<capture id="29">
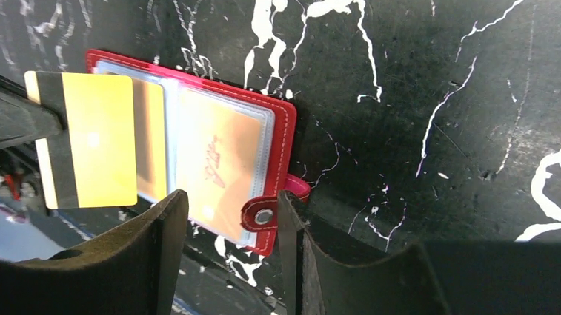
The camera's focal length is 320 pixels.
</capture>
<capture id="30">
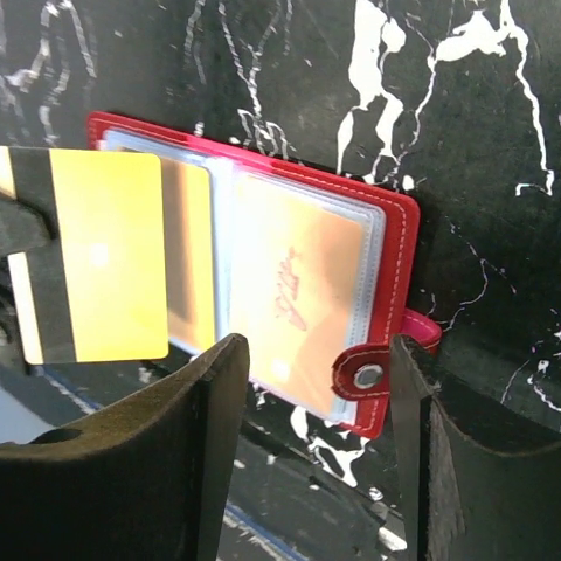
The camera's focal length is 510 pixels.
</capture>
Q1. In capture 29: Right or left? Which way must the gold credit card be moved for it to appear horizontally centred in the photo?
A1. Right.

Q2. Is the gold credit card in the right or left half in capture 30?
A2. Left.

